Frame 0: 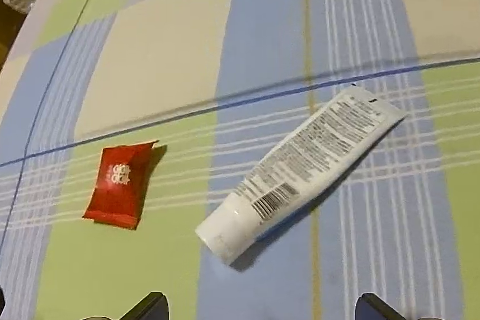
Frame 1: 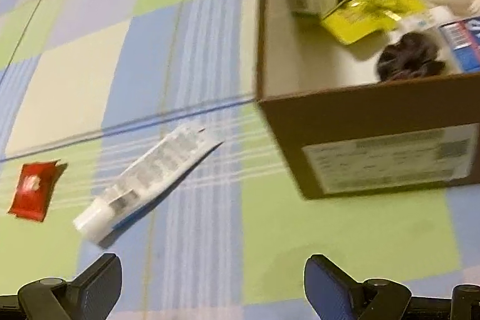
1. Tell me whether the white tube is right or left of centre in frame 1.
Left
